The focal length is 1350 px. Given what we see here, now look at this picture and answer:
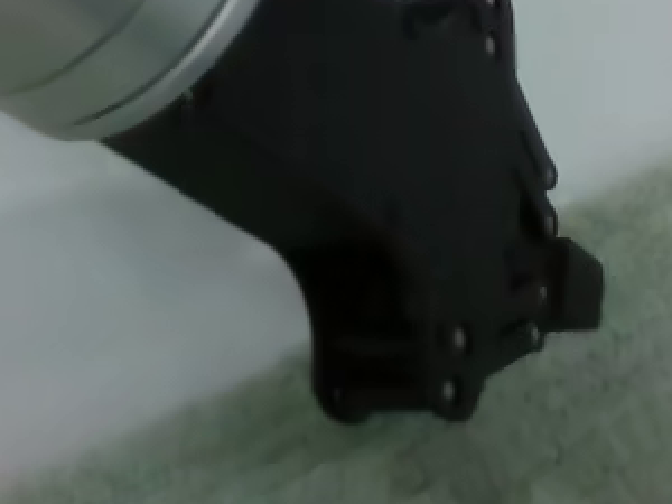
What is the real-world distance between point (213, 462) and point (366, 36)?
113 mm

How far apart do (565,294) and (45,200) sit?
5.20 inches

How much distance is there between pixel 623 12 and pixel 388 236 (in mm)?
182

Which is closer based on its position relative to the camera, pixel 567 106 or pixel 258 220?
pixel 258 220

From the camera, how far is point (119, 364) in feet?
1.003

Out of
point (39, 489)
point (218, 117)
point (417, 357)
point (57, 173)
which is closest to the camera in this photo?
point (218, 117)

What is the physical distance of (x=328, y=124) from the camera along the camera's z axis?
0.687ft

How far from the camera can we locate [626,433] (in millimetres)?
299

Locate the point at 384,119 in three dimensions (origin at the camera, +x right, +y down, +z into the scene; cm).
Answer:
(0.8, -2.2, 22.1)

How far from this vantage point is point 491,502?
28.9 centimetres

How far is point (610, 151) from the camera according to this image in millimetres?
348

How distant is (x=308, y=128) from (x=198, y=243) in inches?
4.95

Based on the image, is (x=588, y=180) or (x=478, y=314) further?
(x=588, y=180)

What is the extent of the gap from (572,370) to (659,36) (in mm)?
115

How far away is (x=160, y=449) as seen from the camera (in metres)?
0.292

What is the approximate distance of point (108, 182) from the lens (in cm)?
33.8

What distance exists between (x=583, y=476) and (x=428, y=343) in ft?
0.237

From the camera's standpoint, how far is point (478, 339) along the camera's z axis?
25.0 centimetres

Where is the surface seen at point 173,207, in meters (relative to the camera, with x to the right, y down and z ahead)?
(-0.040, -0.011, 0.333)

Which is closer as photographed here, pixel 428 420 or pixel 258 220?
pixel 258 220

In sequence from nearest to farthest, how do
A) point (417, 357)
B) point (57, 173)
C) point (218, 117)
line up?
point (218, 117), point (417, 357), point (57, 173)

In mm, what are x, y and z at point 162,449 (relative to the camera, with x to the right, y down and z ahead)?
(-37, 42, 292)

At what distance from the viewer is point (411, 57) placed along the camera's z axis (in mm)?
226
